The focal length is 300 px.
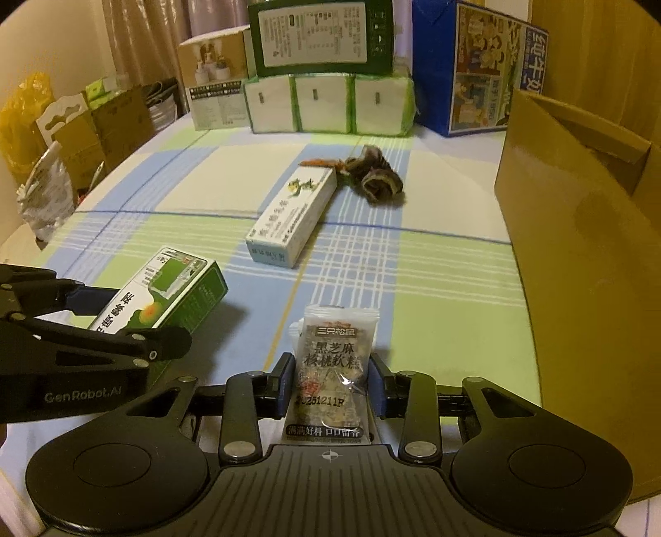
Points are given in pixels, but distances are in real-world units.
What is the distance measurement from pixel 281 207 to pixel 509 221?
0.221 metres

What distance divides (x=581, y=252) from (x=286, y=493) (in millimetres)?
182

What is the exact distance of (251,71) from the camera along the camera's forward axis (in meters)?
0.411

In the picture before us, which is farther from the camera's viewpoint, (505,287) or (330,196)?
(330,196)

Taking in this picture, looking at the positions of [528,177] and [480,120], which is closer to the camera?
[528,177]

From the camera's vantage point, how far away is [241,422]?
6.8 centimetres

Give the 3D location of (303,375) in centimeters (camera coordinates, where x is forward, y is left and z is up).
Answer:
(13.1, 1.1, -3.9)

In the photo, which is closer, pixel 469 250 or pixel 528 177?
pixel 528 177

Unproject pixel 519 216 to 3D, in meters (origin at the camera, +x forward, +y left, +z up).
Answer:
(0.236, -0.171, 0.063)

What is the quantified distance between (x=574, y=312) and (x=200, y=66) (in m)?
0.589

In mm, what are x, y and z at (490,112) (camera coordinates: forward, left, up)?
(411, -273, 294)

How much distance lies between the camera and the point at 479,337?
7.86 inches

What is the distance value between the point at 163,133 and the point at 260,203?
16.24 inches

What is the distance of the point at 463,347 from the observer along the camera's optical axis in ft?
0.642

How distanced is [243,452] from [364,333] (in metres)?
0.093

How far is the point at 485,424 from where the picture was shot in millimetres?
62

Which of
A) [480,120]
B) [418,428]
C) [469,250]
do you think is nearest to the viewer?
[418,428]

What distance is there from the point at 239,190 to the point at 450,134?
326 mm

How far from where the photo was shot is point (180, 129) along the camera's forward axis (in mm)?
524

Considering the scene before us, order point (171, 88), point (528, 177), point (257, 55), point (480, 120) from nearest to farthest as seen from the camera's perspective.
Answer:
point (528, 177) < point (257, 55) < point (480, 120) < point (171, 88)

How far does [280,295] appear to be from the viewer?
0.774ft

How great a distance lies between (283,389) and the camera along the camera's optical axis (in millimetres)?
106

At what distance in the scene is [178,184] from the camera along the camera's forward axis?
370mm
